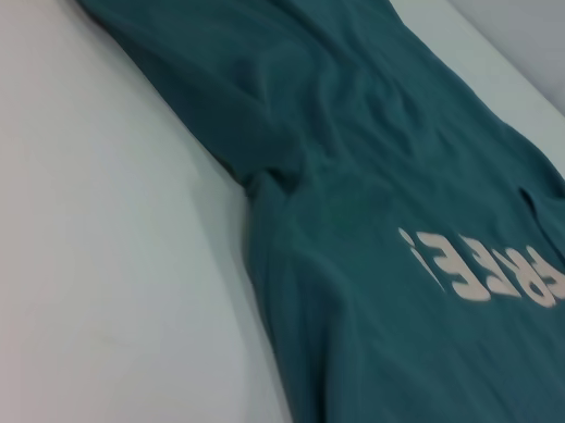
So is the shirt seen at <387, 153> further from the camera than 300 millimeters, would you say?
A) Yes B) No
A) Yes
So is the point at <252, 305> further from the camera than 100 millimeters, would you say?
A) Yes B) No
A) Yes
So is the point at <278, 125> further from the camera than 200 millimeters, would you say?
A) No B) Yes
B) Yes
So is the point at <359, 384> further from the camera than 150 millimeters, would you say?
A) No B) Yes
B) Yes
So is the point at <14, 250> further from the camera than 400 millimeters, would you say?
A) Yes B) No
B) No
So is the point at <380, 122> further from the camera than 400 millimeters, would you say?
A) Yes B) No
A) Yes
